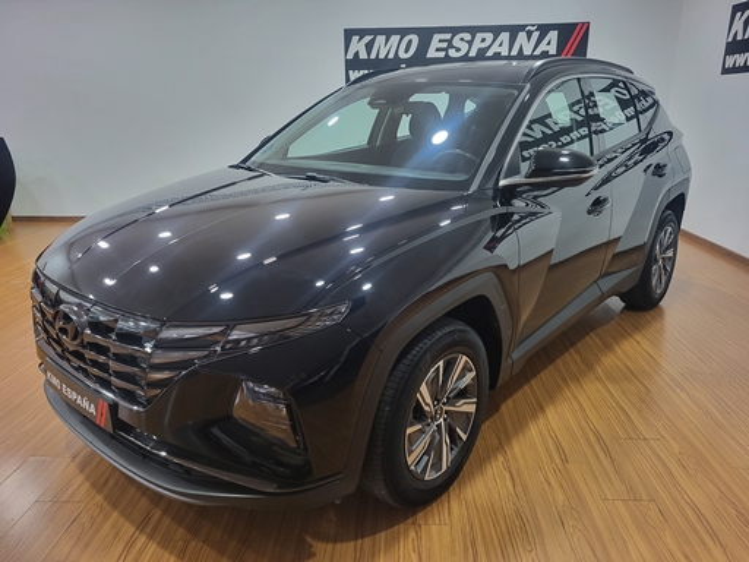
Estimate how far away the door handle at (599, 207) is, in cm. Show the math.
Opposite edges: (606, 196), (590, 215)
Real size ≈ 12.4 cm
Size in the image = √((606 − 590)² + (215 − 196)²) = 25 px
Focal length ≈ 560 px
Depth = focal length × real size ÷ size in the image = 560 × 12.4 ÷ 25 = 277.8 cm
